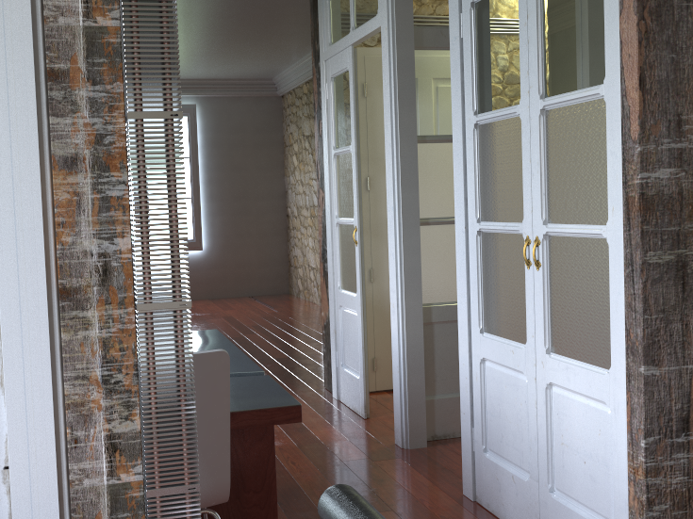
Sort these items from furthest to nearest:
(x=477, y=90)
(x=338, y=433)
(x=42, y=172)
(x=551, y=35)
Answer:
(x=338, y=433) > (x=477, y=90) > (x=551, y=35) > (x=42, y=172)

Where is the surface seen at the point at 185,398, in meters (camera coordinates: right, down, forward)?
(-0.34, 0.30, 1.76)

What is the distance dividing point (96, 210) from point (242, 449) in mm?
1550

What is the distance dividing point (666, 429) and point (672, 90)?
809 mm

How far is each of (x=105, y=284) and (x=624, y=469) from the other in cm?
169

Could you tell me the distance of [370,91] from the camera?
17.9 feet

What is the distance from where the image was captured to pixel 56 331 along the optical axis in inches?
67.6

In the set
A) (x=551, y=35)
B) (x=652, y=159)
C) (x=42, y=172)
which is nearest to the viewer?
(x=42, y=172)

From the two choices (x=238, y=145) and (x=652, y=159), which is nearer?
(x=652, y=159)

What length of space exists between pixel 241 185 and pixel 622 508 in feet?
30.9

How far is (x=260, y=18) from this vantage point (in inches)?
301

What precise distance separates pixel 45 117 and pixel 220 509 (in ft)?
5.94

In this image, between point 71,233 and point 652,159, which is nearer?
point 71,233

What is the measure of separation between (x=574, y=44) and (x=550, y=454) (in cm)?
141

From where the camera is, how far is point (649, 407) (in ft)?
6.67

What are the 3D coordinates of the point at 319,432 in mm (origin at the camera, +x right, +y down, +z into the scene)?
(-155, 970, 4683)

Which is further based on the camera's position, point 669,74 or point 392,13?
point 392,13

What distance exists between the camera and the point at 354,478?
390cm

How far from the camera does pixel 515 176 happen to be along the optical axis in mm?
3123

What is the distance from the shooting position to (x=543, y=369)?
2.98 metres

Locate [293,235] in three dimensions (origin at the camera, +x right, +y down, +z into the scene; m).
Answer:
(-0.73, -0.34, 11.46)

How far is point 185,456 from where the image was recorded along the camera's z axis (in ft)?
5.79

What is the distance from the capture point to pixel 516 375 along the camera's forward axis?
3.20 metres
